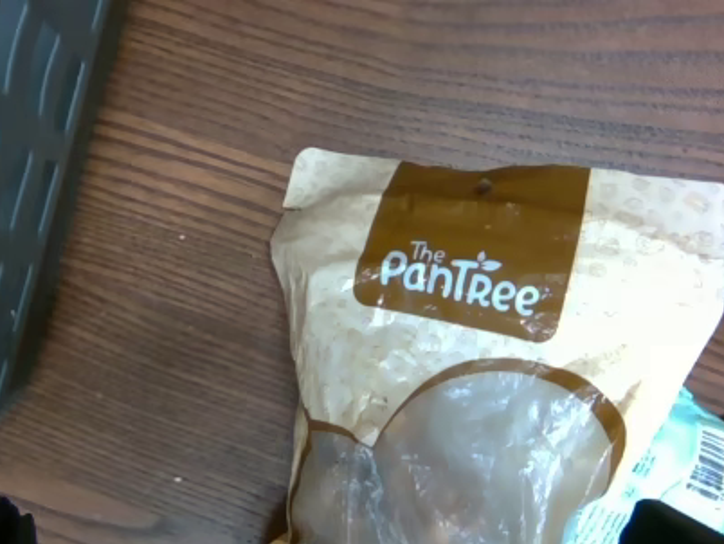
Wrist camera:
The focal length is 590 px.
Query: In the horizontal range covered by the Pantree pouch seen at (501,379) and the teal packet seen at (710,460), is the teal packet seen at (710,460) at the left or right end?
Result: Right
Query: Poking the Pantree pouch seen at (501,379) so it drifts away from the teal packet seen at (710,460): right or left side, as the camera sees it?
Result: Right
